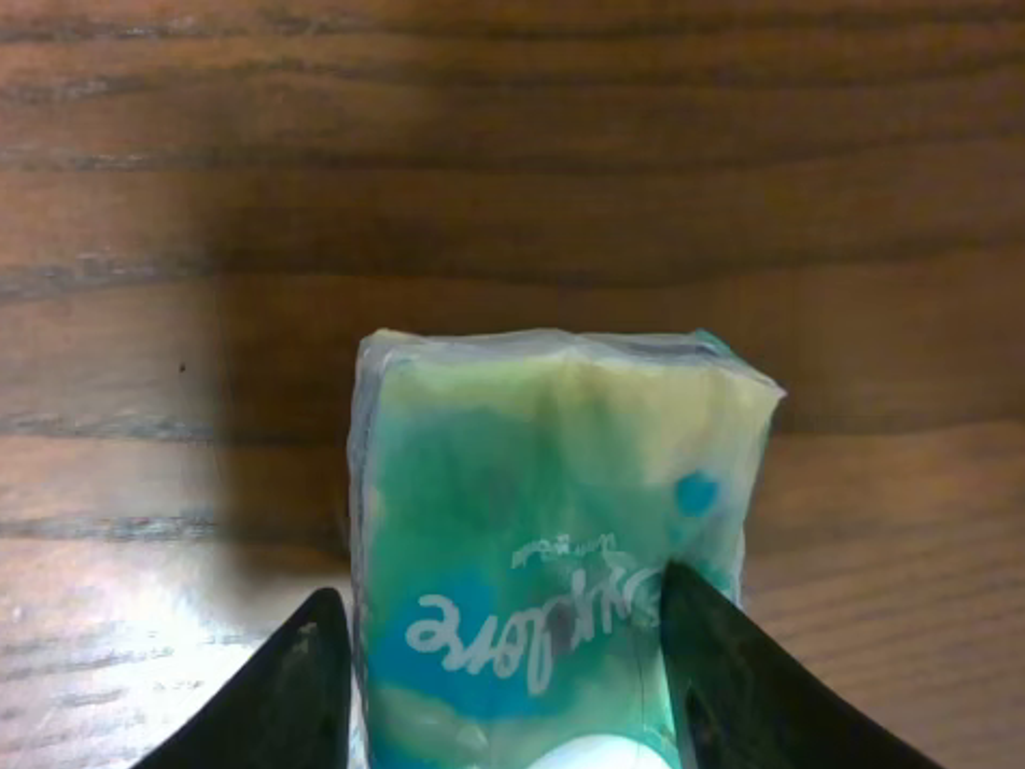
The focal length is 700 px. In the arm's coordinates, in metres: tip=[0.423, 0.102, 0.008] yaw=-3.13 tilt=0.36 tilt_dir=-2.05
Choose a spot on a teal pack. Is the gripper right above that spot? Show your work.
Teal pack: pixel (558, 449)
Spot straight below the gripper: (481, 641)
Gap right in the picture ≈ 0.008 m
Gap up in the picture ≈ 0.028 m
Picture right, in the arm's axes = (cos(yaw), sin(yaw)) = (cos(-3.13), sin(-3.13)) = (-1.000, -0.012)
Picture up, in the arm's axes = (-sin(yaw), cos(yaw)) = (0.012, -1.000)
Move = gap right * picture right + gap up * picture up = 0.008 * (-1.000, -0.012) + 0.028 * (0.012, -1.000) = (-0.008, -0.028) m
Goal = tip + move = (0.423, 0.102) + (-0.008, -0.028) = (0.415, 0.074) m
Distance to move = sqrt((-0.008)^2 + (-0.028)^2) = 0.029 m
Lined up (within 0.02 m)? 0.029 >= 0.02, so no
